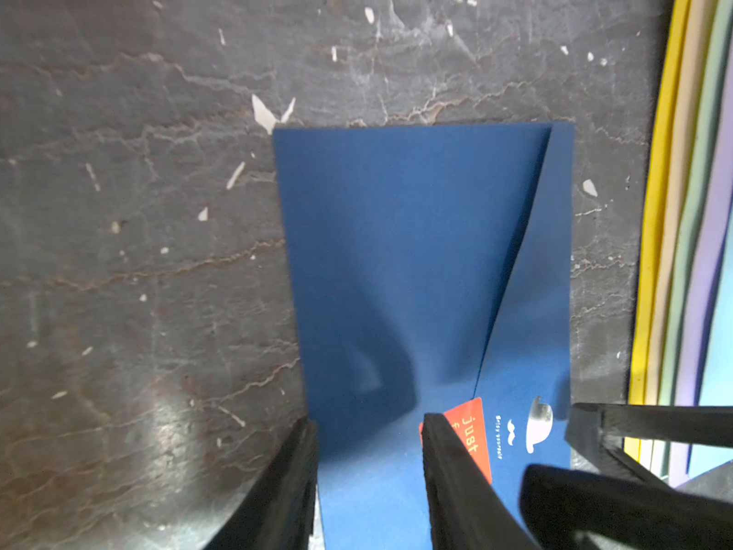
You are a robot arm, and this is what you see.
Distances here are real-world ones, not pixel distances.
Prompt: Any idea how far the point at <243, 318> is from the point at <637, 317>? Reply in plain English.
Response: The 3D distance between the point at <243, 318> and the point at <637, 317> comes to 164mm.

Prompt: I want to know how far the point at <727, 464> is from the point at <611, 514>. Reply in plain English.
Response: The point at <611, 514> lies at a distance from the point at <727, 464> of about 194mm.

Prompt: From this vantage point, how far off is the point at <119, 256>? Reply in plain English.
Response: From the lens, the point at <119, 256> is about 77mm away.

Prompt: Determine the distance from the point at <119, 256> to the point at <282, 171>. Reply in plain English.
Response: The point at <119, 256> and the point at <282, 171> are 45mm apart.

